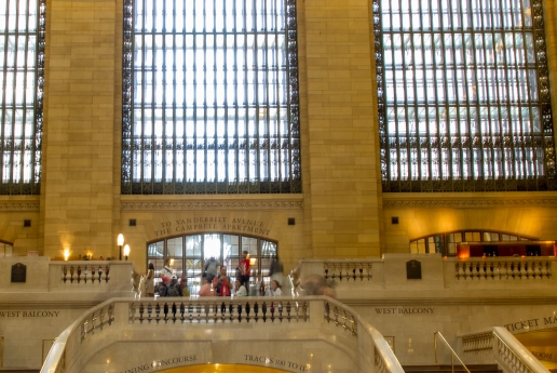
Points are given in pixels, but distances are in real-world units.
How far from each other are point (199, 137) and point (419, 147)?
7.84 m

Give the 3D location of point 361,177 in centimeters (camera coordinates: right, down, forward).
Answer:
(278, -29, 2977)

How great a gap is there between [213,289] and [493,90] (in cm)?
1449

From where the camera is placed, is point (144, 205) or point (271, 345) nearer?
point (271, 345)

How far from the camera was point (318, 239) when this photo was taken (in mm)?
29141

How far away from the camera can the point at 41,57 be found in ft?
101

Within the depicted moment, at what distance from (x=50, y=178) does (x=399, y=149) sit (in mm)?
12283

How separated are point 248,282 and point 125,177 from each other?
306 inches

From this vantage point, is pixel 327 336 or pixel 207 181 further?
pixel 207 181

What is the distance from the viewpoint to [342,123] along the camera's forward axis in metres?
30.1

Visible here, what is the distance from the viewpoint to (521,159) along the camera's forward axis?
3150cm

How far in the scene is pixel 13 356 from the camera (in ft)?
66.5

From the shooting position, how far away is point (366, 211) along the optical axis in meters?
29.5

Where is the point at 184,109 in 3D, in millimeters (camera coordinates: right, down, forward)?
(-3393, -2741, 30981)

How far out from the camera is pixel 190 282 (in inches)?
1147

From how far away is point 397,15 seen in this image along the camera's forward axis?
32.3m

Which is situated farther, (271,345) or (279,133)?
(279,133)

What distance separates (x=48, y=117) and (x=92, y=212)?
3.69m

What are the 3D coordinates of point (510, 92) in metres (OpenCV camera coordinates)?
(8.33, -3.38, 32.12)

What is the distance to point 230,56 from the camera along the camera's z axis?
3156 centimetres

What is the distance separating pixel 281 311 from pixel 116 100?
46.0ft
